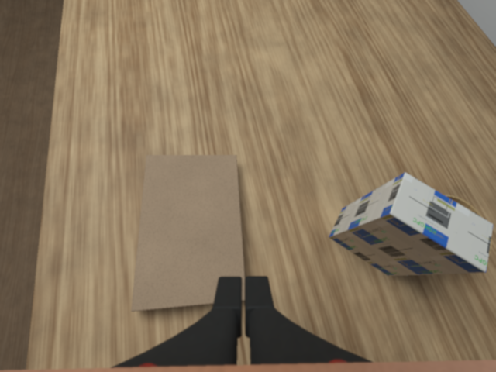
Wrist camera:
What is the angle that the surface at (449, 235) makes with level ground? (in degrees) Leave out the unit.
0
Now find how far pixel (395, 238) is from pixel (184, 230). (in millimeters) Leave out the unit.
222
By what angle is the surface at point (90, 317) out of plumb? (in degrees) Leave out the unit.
90
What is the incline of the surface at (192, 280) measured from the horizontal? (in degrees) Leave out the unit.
0
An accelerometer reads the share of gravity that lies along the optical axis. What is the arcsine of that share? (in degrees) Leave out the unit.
66
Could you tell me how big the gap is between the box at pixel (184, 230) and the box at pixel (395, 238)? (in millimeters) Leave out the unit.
119
